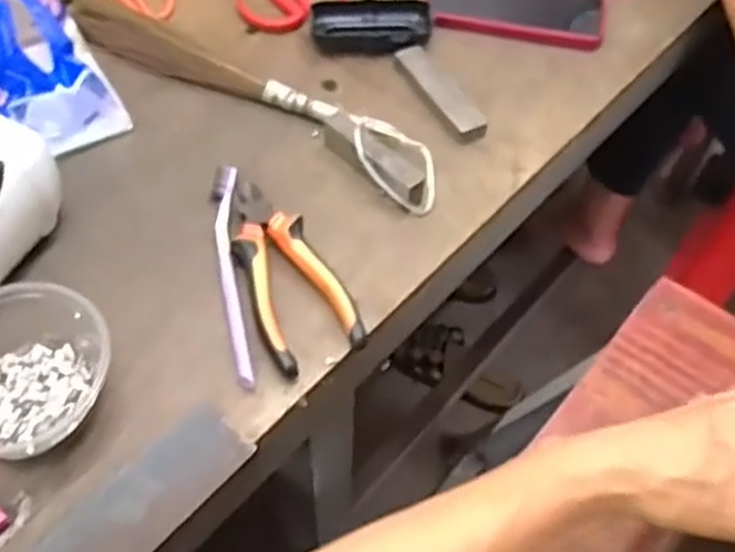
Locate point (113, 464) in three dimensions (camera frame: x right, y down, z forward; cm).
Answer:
(-15.2, 11.2, 45.8)

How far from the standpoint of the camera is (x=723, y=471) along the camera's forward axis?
1.094ft

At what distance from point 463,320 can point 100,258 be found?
897 mm

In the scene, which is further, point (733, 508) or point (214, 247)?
point (214, 247)

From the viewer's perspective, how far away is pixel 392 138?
0.59 meters

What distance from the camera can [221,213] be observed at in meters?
0.55

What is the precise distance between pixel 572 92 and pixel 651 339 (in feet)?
0.75

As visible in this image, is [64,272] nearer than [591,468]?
No

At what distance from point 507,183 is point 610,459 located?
29.5 cm

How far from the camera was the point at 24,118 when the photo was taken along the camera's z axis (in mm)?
573

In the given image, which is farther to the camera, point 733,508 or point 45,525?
point 45,525

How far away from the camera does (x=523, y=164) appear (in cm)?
60.2

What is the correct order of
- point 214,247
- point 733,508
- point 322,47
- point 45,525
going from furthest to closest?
point 322,47 > point 214,247 > point 45,525 > point 733,508

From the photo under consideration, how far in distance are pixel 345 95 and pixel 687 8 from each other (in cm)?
35.1

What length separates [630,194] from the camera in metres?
1.16

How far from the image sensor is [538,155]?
1.993 ft

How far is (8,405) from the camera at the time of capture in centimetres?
46.1

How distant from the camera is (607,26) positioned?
0.70m

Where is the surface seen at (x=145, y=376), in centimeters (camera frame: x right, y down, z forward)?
(-14.3, 6.4, 49.1)

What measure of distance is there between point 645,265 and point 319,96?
1024 millimetres

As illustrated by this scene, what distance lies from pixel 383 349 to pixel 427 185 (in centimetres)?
12.8

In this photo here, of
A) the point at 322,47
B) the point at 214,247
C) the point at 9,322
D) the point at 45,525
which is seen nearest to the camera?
the point at 45,525

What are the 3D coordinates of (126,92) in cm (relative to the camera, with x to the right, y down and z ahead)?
(-20.2, -15.4, 62.7)
